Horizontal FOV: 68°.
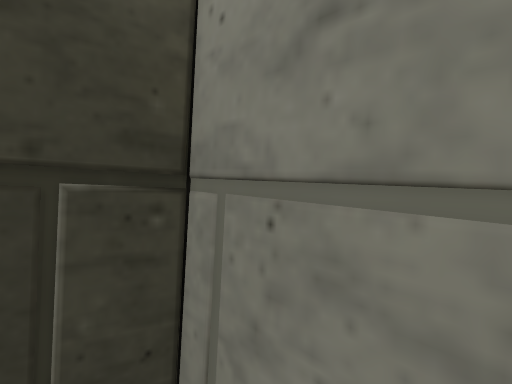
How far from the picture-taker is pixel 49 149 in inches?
9.98

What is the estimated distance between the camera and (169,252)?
0.31 m

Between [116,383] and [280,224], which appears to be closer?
[280,224]

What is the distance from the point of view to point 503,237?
126 millimetres

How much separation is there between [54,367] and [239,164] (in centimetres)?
19.2

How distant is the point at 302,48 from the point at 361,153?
0.241 ft

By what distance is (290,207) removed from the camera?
212 millimetres

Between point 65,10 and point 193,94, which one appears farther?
point 193,94

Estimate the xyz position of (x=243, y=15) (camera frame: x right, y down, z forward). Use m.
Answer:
(-0.008, -0.119, 0.254)

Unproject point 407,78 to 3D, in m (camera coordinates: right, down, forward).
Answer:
(0.062, -0.047, 0.155)

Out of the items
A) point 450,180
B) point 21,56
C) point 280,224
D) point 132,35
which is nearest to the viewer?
point 450,180

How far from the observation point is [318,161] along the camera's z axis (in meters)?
0.19

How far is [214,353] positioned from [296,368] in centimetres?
9.2

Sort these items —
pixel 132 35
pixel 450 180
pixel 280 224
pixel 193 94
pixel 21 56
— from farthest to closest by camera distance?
1. pixel 193 94
2. pixel 132 35
3. pixel 21 56
4. pixel 280 224
5. pixel 450 180

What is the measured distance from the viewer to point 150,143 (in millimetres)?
295

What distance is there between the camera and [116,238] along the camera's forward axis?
283mm

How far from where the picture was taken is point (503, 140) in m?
0.13

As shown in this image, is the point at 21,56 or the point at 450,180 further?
the point at 21,56

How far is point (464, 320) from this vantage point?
5.33 inches

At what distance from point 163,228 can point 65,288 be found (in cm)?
8.1

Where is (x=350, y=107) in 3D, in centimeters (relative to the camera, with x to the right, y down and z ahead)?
(4.5, -4.0, 17.8)

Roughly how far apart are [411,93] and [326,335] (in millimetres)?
120

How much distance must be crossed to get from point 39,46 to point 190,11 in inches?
4.72
